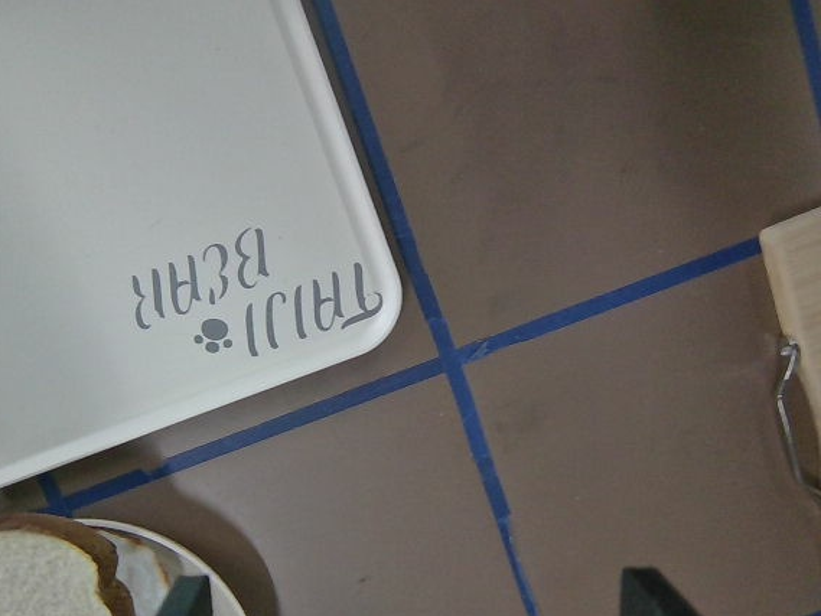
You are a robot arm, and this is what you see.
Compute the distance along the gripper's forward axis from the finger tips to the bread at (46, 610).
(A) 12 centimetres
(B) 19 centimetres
B
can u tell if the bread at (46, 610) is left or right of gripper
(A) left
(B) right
A
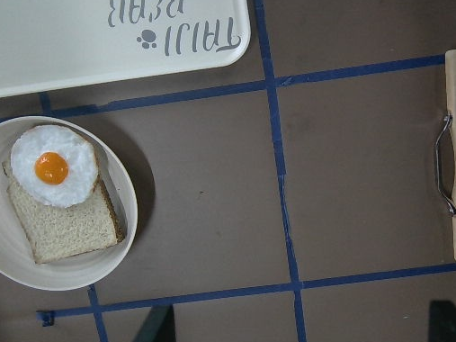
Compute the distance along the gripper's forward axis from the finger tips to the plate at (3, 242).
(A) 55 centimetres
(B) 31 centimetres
B
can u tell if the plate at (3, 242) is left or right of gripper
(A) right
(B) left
B
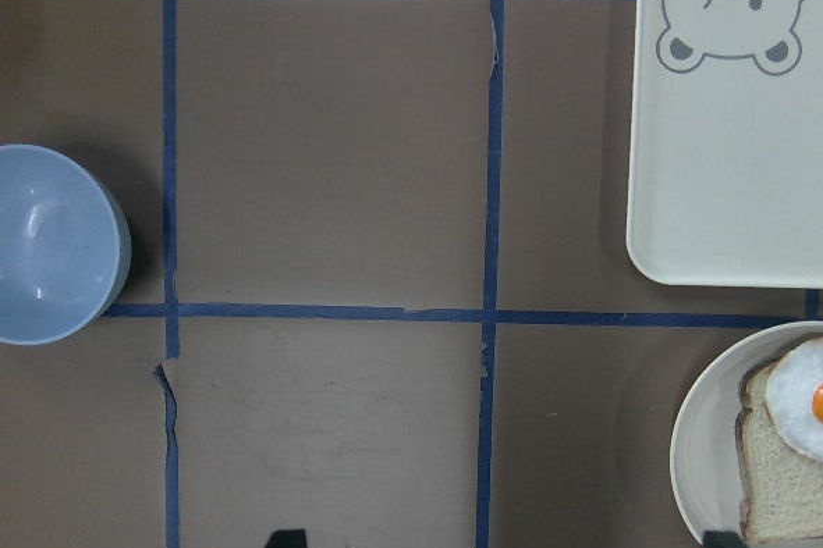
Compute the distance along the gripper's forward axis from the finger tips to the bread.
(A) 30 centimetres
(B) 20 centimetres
A
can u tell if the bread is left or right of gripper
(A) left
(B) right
B
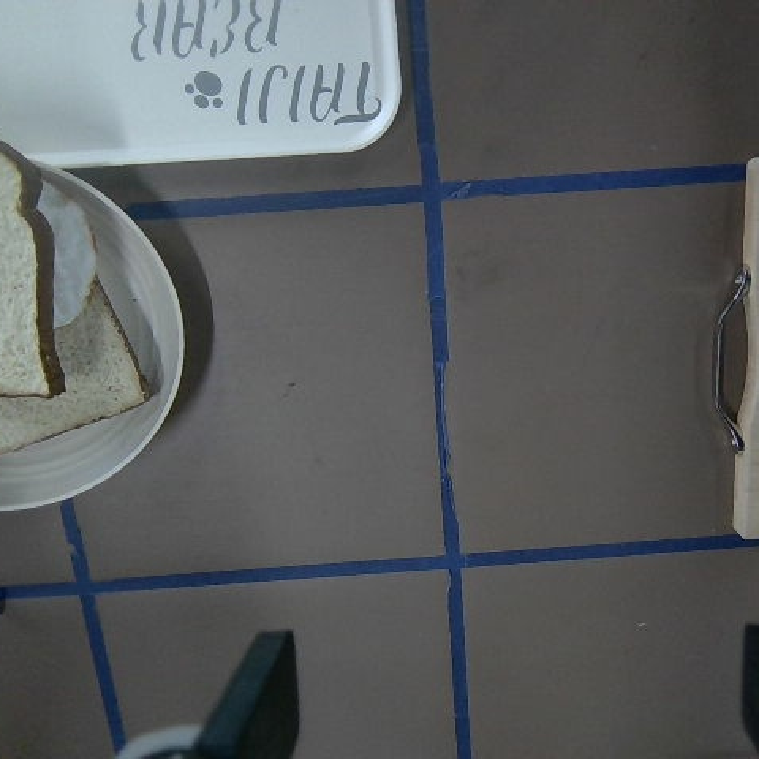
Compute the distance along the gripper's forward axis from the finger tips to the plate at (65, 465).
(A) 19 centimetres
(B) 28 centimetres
B
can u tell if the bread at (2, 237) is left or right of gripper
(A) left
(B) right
A
